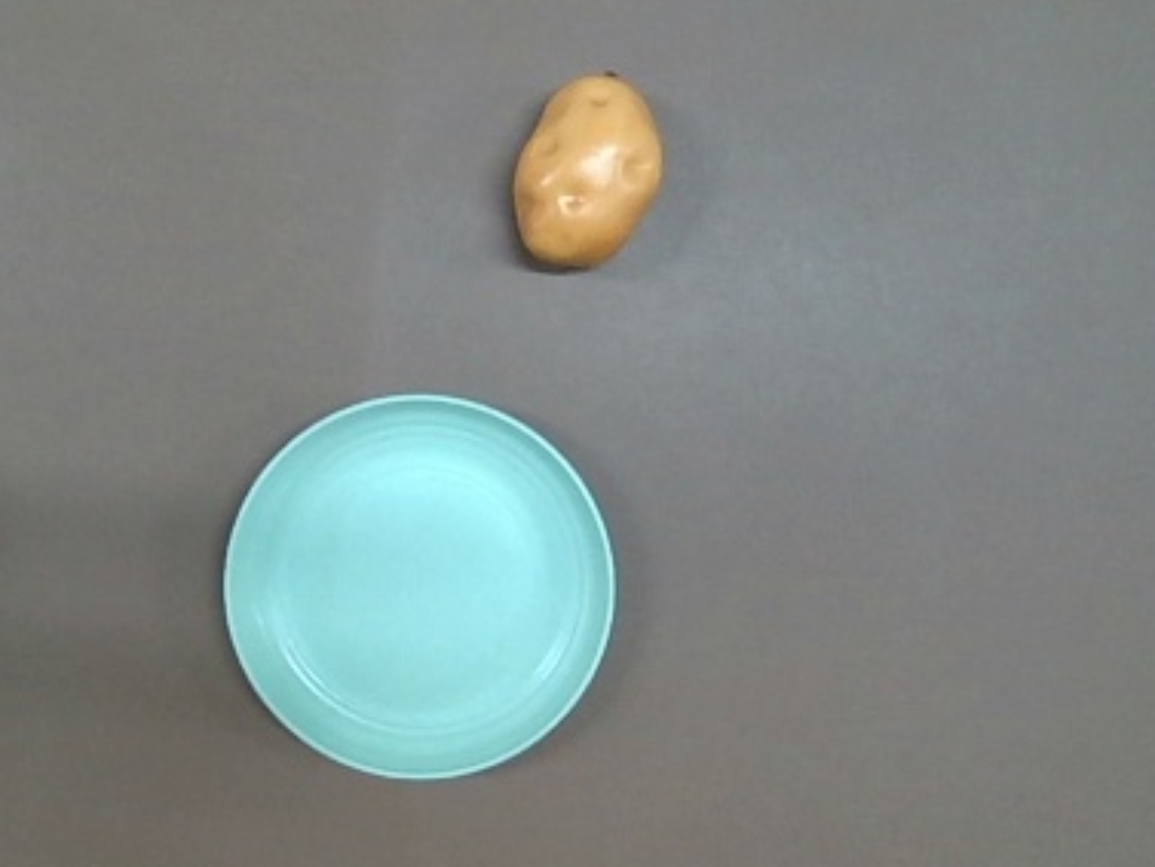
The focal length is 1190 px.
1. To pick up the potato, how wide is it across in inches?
2.6 inches wide.
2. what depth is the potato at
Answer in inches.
It's about 21.6 inches away.
